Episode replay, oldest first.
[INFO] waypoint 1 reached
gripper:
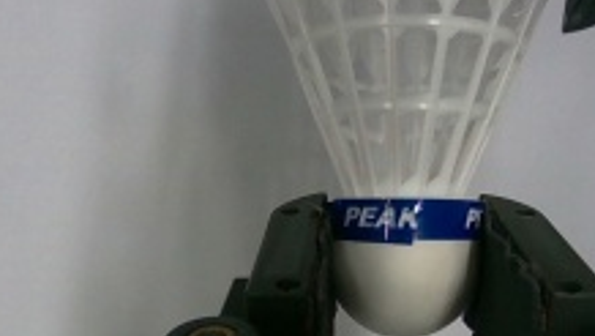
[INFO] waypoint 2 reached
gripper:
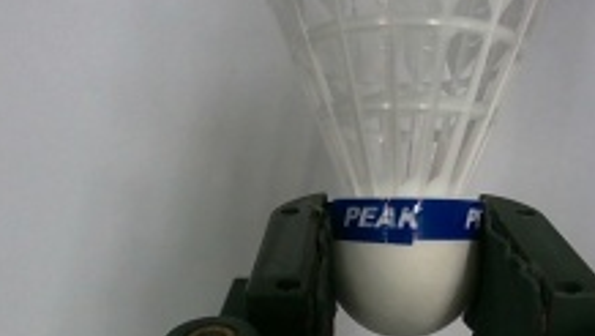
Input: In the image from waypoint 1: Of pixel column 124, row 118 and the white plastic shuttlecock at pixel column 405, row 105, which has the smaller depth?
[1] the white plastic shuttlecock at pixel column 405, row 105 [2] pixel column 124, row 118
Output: 1
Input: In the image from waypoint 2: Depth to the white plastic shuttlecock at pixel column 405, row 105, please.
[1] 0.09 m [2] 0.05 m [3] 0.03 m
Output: 1
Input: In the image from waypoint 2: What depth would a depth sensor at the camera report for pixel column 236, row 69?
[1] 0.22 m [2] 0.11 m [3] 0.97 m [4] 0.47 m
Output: 1
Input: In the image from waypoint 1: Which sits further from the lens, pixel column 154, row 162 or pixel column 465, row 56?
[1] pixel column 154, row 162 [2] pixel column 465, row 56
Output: 1
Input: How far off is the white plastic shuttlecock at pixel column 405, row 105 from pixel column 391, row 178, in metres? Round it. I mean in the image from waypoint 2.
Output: 0.01 m
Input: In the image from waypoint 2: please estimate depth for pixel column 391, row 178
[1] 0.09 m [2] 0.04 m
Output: 1
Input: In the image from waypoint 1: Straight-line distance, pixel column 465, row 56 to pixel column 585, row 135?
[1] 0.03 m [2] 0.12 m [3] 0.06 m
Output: 2
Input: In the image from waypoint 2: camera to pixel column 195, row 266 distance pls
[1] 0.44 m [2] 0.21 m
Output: 2
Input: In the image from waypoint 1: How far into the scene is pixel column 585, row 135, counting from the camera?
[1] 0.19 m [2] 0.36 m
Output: 1
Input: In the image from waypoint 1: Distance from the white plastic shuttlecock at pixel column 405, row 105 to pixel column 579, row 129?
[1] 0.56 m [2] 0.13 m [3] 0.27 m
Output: 2
